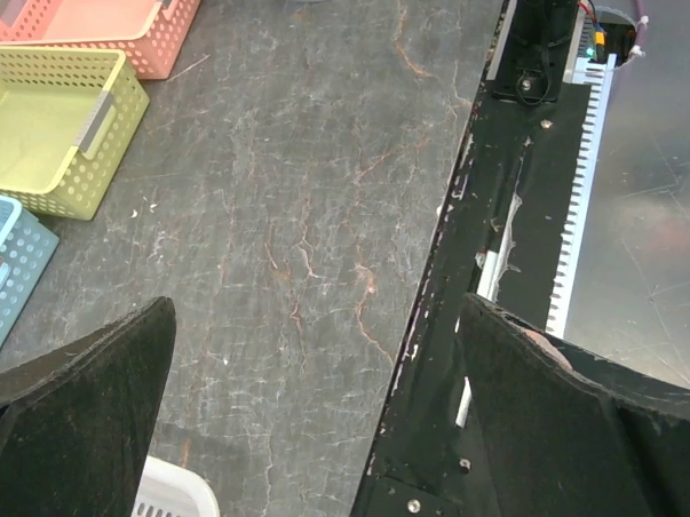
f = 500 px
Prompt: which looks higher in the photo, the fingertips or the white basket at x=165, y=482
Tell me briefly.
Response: The fingertips are higher in the photo.

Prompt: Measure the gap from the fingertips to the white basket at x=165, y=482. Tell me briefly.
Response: Straight-line range from the fingertips to the white basket at x=165, y=482: 0.278 m.

